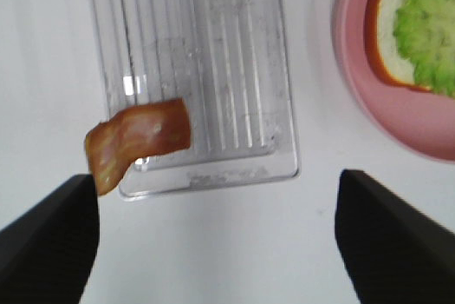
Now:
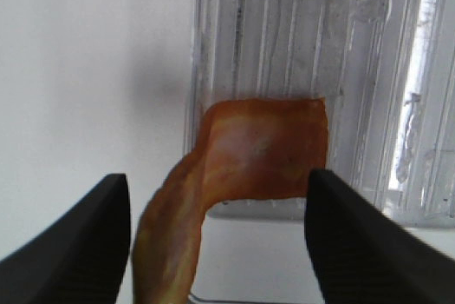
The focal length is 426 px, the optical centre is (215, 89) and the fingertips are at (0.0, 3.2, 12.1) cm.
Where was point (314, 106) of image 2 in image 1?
[178, 102]
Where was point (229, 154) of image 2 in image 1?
[139, 133]
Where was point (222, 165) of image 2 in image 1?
[136, 139]
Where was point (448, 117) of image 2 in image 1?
[246, 96]
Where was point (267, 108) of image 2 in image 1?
[154, 107]
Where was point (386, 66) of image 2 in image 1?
[208, 77]
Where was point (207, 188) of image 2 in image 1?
[129, 150]
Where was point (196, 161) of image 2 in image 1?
[112, 124]
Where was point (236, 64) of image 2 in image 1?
[134, 90]
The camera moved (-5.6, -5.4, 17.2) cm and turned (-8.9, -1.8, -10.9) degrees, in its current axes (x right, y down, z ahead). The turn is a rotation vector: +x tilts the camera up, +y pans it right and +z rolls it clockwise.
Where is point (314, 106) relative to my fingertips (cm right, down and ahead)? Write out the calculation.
Same point in image 1: (178, 102)
Lens distortion: small
Corrected for the turn = (178, 102) rotated by (8.9, 1.8, 10.9) degrees = (196, 30)
Disparity in x = 196 - 314 = -118 px
Pixels from centre = 196 - 215 = -19 px
Depth = (focal length * move right - pixels from centre * move ahead) / disparity = (426 * (-5.6) - (-19) * 17.2) / (-118) = (-2385.6 - (-326.8)) / (-118) = -2058.8 / (-118) = 17.4 cm
Right of the camera = (x - centre x) * depth / focal length = (314 - 215) * 17.4 / 426 = 4.0 cm
Down from the camera = (y - centre y) * depth / focal length = (106 - 89) * 17.4 / 426 = 0.7 cm
Offset = (right, down, depth) - fingertips = (4.0, 0.7, 17.4) - (0.0, 3.2, 12.1) = (4.0, -2.5, 5.3) cm
Between the fingers? no
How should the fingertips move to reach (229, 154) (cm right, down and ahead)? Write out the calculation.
Same point in image 1: (139, 133)
Lens distortion: small
Corrected for the turn = (139, 133) rotated by (8.9, 1.8, 10.9) degrees = (152, 53)
Disparity in y = 53 - 154 = -101 px
Pixels from centre = 53 - 89 = -36 px
Depth = (focal length * move down - pixels from centre * move ahead) / disparity = (426 * (-5.4) - (-36) * 17.2) / (-101) = (-2300.4 - (-619.2)) / (-101) = -1681.2 / (-101) = 16.6 cm
Right of the camera = (x - centre x) * depth / focal length = (229 - 215) * 16.6 / 426 = 0.5 cm
Down from the camera = (y - centre y) * depth / focal length = (154 - 89) * 16.6 / 426 = 2.5 cm
Offset = (right, down, depth) - fingertips = (0.5, 2.5, 16.6) - (0.0, 3.2, 12.1) = (0.5, -0.7, 4.5) cm
Between the fingers? no
